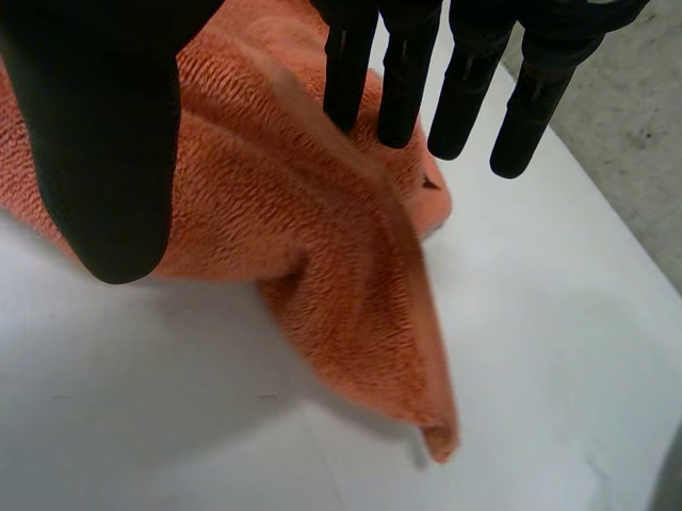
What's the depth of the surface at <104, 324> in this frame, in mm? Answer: 133 mm
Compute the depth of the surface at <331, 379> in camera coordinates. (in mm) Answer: 153 mm
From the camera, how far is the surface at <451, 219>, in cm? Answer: 28.2 cm
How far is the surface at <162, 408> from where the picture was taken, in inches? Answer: 5.1 in
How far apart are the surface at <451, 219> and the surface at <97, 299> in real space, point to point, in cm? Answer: 21.6 cm
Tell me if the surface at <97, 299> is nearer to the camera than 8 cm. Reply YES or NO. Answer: NO
